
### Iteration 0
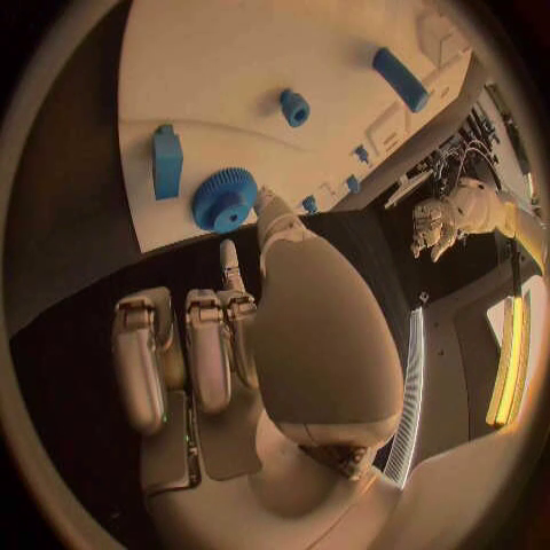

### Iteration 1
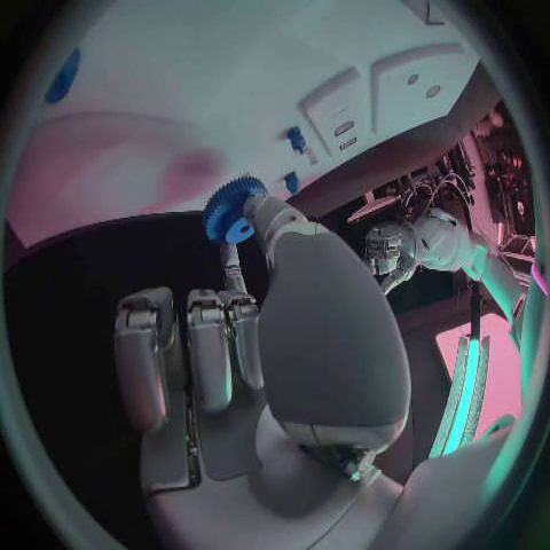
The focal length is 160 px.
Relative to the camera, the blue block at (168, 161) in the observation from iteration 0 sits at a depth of 5.1 centimetres.
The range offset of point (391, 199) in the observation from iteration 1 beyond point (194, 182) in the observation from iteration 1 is 97.3 centimetres.
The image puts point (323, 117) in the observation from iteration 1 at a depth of 10.5 centimetres.
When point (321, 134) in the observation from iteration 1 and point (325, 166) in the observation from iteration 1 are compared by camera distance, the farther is point (325, 166) in the observation from iteration 1.
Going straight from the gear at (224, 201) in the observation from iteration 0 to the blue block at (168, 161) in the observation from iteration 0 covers 6.0 centimetres.
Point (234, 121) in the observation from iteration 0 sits 6.3 centimetres from the camera.
